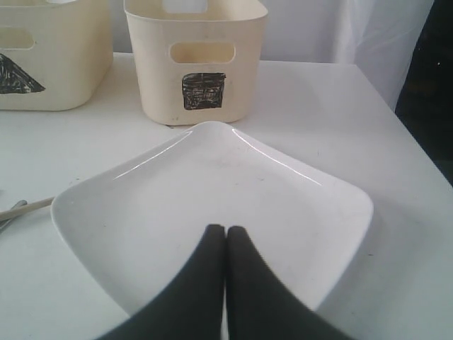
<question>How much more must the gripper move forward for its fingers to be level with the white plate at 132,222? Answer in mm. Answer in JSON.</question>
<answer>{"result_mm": 202}</answer>
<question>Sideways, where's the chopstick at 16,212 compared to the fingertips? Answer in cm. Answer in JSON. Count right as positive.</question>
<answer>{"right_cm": -20.3}</answer>
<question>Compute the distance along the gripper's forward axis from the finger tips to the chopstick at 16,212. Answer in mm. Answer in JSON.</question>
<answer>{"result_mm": 207}</answer>
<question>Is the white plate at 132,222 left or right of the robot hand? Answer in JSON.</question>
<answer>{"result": "left"}</answer>
